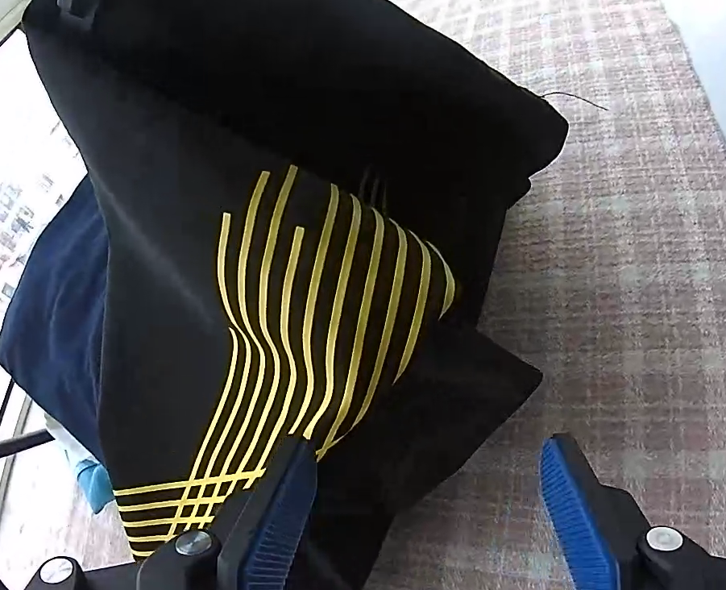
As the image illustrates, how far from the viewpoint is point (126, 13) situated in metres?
0.13

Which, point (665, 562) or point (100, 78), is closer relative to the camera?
point (665, 562)

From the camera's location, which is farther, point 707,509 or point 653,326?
point 653,326

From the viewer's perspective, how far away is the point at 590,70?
33.2cm

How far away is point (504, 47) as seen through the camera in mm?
403

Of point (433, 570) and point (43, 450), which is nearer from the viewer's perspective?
point (433, 570)

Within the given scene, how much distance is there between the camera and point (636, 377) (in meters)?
0.20

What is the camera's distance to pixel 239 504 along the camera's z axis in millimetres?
89

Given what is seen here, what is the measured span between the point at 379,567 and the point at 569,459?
0.522 feet

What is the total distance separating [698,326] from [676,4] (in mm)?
338

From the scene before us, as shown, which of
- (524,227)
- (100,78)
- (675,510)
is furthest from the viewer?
(524,227)

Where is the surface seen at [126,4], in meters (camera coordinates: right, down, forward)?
(-0.080, -0.093, 0.128)

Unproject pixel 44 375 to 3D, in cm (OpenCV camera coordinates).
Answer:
(-21.1, 4.9, 27.4)

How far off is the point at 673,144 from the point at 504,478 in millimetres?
228

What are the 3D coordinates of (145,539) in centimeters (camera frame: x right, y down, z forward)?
(-9.6, 10.2, 17.9)

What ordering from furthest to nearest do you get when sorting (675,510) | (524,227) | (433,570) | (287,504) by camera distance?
(524,227)
(433,570)
(675,510)
(287,504)

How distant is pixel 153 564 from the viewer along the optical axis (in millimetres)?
69

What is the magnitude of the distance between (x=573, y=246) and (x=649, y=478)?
0.445ft

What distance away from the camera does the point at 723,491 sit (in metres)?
0.15

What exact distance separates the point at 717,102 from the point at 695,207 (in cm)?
10.3

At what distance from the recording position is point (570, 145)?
0.984 feet

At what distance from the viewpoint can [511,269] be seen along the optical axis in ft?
0.89

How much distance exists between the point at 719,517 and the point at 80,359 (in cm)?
33.8
